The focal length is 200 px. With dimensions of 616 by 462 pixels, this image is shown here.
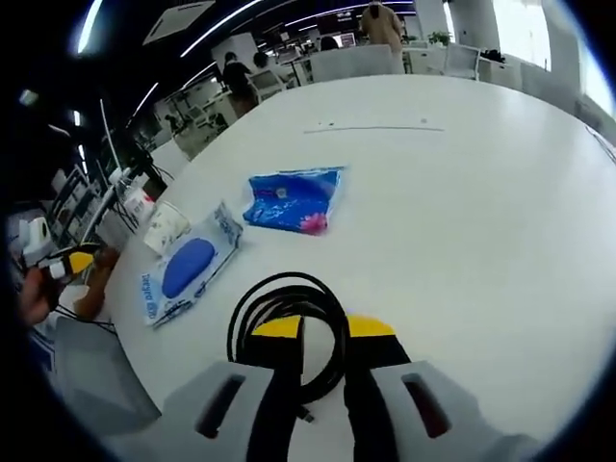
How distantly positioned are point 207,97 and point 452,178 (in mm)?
5464

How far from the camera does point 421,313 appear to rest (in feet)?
0.464

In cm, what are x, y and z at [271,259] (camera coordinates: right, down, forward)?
(-5.0, 3.8, 22.3)

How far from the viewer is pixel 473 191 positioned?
19.7 centimetres

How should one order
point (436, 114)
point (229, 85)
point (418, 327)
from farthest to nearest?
point (229, 85)
point (436, 114)
point (418, 327)

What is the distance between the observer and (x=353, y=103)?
481 mm

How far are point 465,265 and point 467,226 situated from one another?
1.85 inches

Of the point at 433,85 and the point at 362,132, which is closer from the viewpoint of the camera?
the point at 362,132

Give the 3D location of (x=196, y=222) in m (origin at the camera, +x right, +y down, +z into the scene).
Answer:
(-0.217, -0.005, 0.324)

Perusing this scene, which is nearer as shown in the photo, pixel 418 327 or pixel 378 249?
pixel 418 327

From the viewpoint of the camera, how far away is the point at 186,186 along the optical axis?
1.519 feet

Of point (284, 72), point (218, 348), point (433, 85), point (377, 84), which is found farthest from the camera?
point (284, 72)

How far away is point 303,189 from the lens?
0.246 metres

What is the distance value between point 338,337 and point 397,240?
10.9 cm

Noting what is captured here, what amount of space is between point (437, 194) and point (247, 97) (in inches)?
144.78

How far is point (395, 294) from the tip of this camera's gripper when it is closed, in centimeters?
6.5

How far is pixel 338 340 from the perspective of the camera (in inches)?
5.74

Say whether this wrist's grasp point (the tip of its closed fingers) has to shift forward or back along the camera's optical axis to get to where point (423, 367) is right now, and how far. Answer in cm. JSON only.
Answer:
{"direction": "back", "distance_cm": 7.2}

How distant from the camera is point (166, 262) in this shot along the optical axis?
0.859 feet

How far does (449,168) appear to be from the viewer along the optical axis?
232 mm

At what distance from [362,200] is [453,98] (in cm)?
48.8

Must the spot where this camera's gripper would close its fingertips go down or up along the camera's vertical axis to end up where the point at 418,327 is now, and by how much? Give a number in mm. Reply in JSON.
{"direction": "down", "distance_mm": 27}

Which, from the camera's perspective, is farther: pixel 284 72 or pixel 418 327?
pixel 284 72

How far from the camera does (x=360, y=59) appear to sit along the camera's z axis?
29.64 inches

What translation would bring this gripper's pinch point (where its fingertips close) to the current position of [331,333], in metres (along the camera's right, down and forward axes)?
(0.001, 0.035, 0.026)

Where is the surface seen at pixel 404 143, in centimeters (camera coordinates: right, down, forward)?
(14.5, -13.5, 29.4)

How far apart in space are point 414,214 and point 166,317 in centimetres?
33.5
